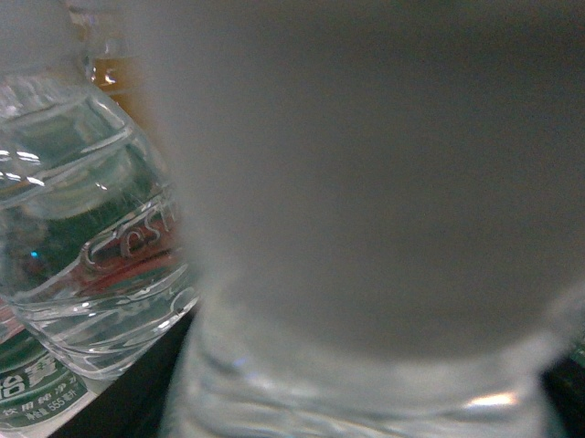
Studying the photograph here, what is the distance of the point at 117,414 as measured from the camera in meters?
0.07

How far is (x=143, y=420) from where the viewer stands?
0.217ft

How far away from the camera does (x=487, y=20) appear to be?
165mm

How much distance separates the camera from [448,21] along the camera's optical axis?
168 mm

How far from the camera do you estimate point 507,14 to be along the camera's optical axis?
162mm

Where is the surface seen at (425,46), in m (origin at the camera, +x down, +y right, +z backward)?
(-0.089, 0.060, -0.175)

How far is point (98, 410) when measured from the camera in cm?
6.6

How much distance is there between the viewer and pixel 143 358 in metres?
0.08

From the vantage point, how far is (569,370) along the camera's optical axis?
72 mm

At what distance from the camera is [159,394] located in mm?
71

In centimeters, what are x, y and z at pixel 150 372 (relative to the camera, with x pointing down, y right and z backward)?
(2.9, -3.1, -7.4)
